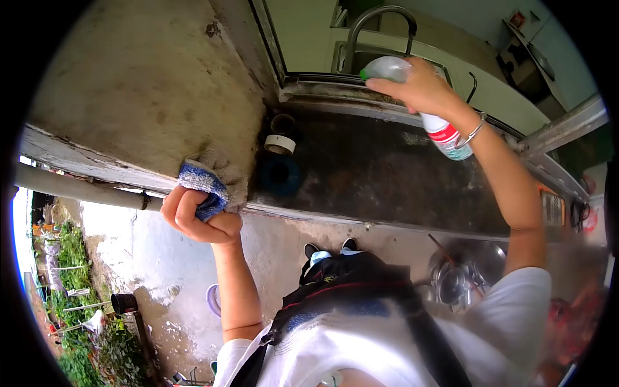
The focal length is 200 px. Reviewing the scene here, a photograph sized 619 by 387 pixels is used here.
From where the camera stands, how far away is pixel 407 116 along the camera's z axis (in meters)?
0.31

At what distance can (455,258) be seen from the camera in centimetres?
108.9

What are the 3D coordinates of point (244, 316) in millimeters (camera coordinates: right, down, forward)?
(-126, 190, 287)

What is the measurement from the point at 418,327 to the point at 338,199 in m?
0.24

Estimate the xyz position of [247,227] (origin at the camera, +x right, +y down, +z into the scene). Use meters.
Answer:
(-0.599, 0.184, 1.610)

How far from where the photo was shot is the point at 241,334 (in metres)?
0.28

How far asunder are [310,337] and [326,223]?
125.3 centimetres

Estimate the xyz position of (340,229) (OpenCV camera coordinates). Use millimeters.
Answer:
(168, 171, 1445)

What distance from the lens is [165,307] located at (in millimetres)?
1583

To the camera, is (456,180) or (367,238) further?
(367,238)

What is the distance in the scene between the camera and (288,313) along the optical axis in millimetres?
278

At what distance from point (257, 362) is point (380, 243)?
135.3 centimetres

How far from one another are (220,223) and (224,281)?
5.46 inches

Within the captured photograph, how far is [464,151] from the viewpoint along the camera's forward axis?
0.24 m

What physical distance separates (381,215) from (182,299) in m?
2.26

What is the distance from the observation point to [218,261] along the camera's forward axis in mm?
273

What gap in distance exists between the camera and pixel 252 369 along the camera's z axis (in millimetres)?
171

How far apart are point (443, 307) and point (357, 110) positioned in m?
0.35

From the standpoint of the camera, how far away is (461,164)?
0.33 metres
